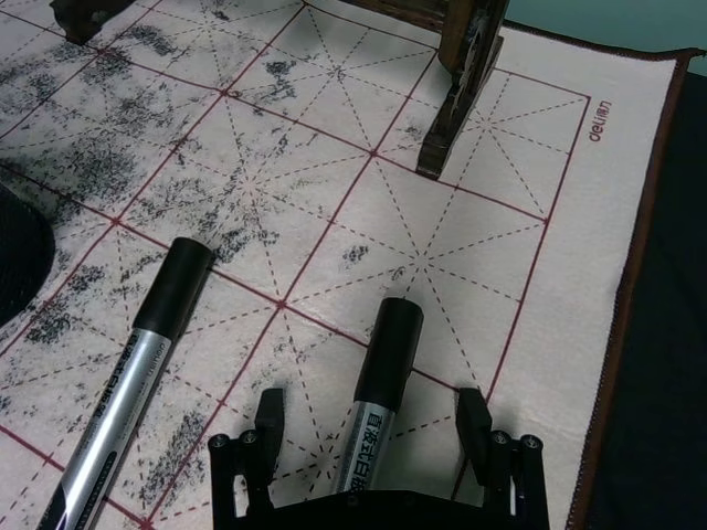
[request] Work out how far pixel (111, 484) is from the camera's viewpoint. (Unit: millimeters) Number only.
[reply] 168
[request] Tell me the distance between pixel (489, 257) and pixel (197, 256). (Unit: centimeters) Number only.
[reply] 13.8
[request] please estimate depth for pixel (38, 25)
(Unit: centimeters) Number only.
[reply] 29.5
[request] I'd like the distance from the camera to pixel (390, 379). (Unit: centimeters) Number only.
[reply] 17.1
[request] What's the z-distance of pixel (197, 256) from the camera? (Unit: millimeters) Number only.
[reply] 197
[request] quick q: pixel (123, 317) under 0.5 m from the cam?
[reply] Yep
